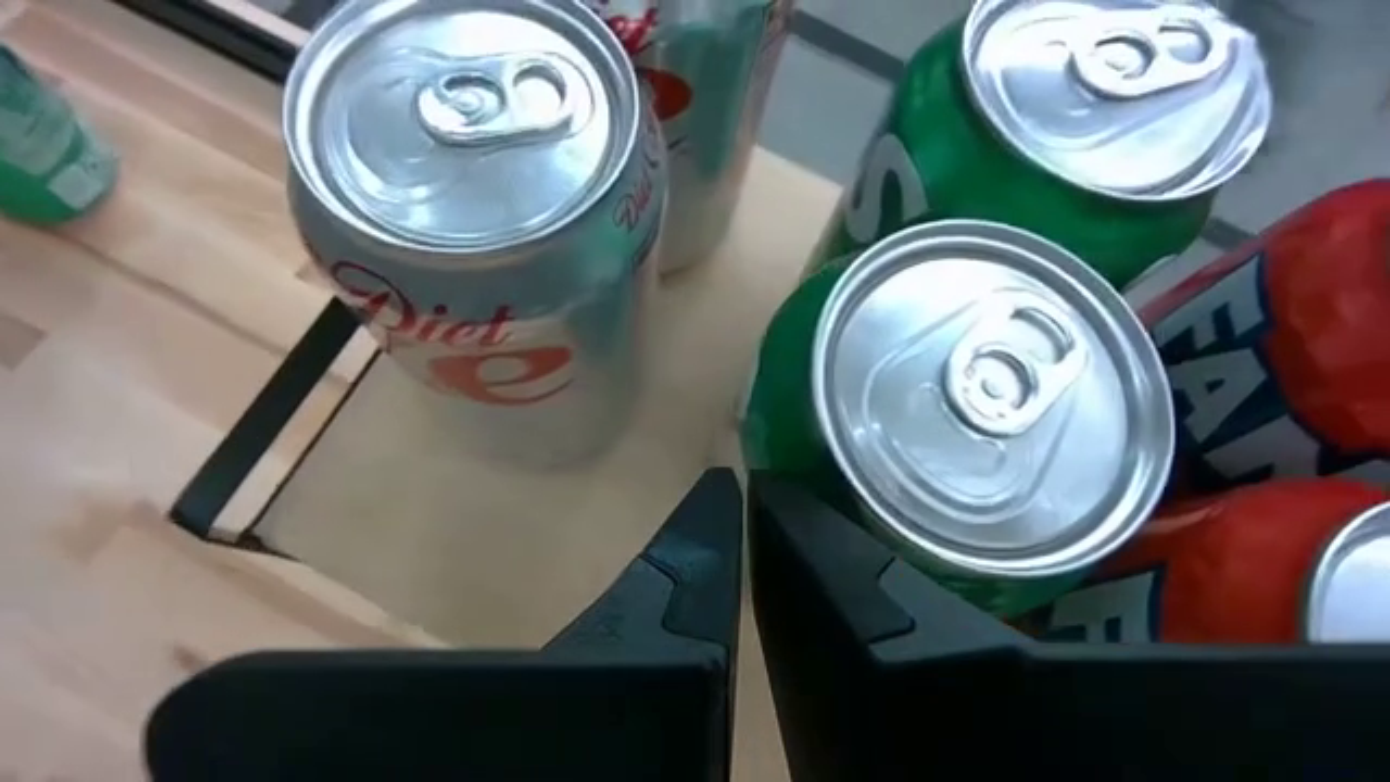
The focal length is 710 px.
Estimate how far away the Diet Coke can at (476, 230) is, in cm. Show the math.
Real size ≈ 5.7 cm
Edge pixels: (298, 230), (659, 230)
Size in pixels = 659 - 298 = 361 px
Depth = focal length · real size / size in pixels = 710 · 5.7 / 361 = 11.2 cm
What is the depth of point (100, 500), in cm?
33.2
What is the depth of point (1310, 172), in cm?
136.8
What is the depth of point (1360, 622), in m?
0.098
